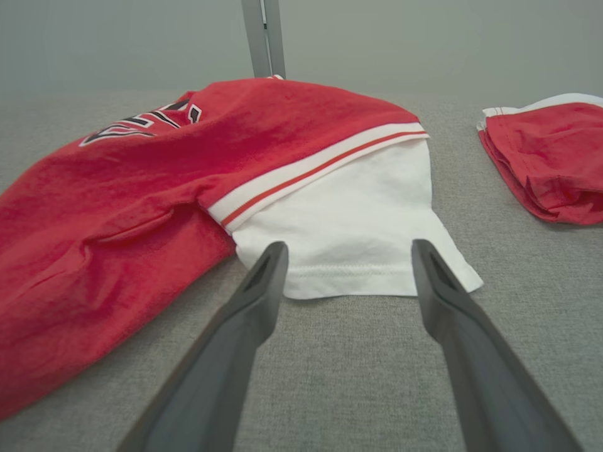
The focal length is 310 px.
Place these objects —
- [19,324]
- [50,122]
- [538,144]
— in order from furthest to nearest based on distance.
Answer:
1. [50,122]
2. [538,144]
3. [19,324]

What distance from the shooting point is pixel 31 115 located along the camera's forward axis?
38.7cm

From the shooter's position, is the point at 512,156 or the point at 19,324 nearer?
the point at 19,324

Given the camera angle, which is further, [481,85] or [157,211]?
[481,85]

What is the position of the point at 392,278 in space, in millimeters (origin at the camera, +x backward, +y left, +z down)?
(-174, -52, 30)

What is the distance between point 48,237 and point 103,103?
1.009 ft

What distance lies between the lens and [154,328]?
17.3 cm

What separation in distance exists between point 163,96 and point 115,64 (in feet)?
1.605

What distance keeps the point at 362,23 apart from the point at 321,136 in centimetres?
57.0

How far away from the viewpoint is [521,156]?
0.787 ft

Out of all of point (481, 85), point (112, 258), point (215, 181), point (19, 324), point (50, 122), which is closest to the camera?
point (19, 324)

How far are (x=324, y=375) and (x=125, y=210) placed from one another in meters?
0.133

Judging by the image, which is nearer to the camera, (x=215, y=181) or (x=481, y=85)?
(x=215, y=181)

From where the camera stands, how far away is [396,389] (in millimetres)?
143

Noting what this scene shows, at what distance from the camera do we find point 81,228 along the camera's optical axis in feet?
0.552

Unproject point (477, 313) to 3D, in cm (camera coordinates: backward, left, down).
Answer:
(-7.1, -4.3, 2.1)

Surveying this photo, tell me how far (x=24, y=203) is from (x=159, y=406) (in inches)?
6.64

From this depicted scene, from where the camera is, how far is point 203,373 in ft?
0.211

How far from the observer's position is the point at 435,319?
79mm

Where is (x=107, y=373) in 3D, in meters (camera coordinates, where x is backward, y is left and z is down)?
(-0.161, 0.095, 0.073)

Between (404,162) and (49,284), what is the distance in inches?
8.13

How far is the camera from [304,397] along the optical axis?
0.478 feet

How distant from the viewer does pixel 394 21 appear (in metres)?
0.622
